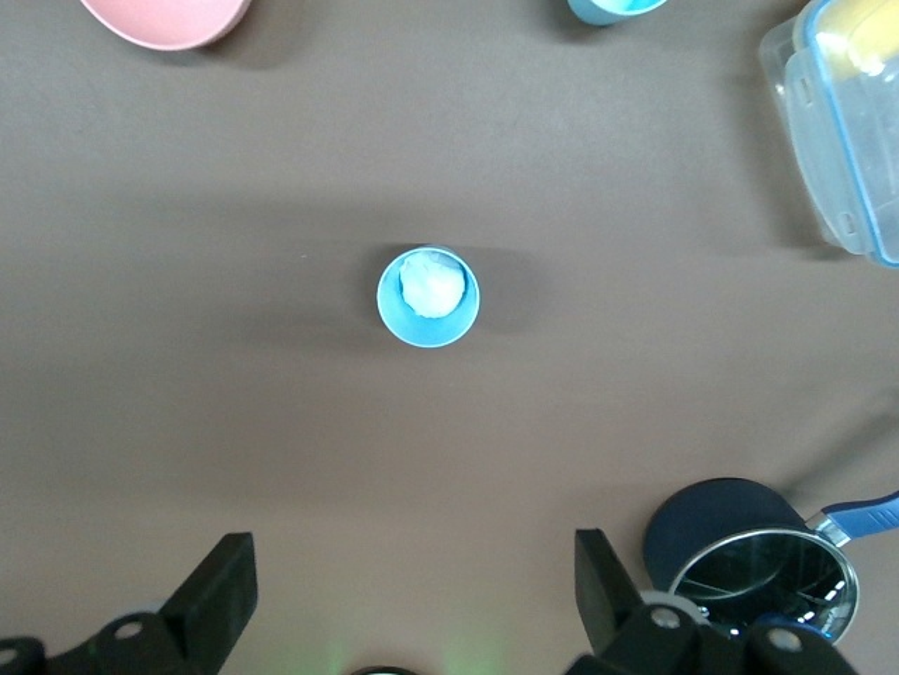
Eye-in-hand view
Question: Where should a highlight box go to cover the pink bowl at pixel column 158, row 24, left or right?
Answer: left

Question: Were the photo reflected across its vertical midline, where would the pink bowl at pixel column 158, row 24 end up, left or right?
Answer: right

